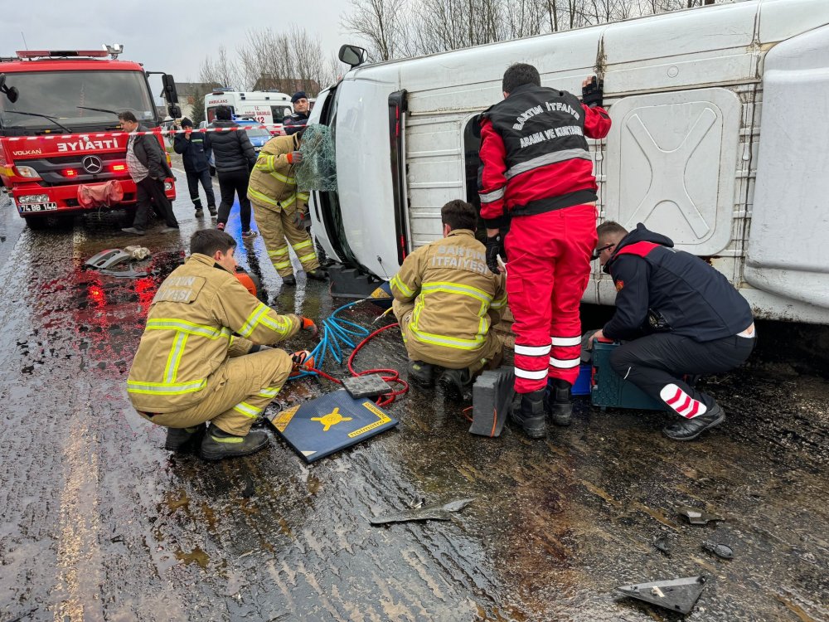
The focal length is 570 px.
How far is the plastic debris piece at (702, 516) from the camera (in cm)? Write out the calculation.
Edges: (676, 509), (722, 519)
True size ~ 19.9 cm
Apparent size = sqrt((722 - 676)**2 + (519 - 509)**2) = 47 px
Distance = focal length * true size / apparent size = 570 * 19.9 / 47 = 241.3 cm
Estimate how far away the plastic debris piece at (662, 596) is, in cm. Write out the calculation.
Edges: (619, 595), (704, 587)
True size ~ 30.5 cm
Apparent size = sqrt((704 - 619)**2 + (595 - 587)**2) = 85 px
Distance = focal length * true size / apparent size = 570 * 30.5 / 85 = 204.5 cm
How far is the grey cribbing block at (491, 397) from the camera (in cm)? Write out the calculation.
Edges: (495, 369), (489, 437)
True size ~ 37.4 cm
Apparent size = sqrt((495 - 489)**2 + (437 - 369)**2) = 68 px
Distance = focal length * true size / apparent size = 570 * 37.4 / 68 = 313.5 cm
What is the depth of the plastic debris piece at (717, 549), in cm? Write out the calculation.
Edges: (701, 546), (733, 554)
True size ~ 12.8 cm
Apparent size = sqrt((733 - 701)**2 + (554 - 546)**2) = 33 px
Distance = focal length * true size / apparent size = 570 * 12.8 / 33 = 221.1 cm
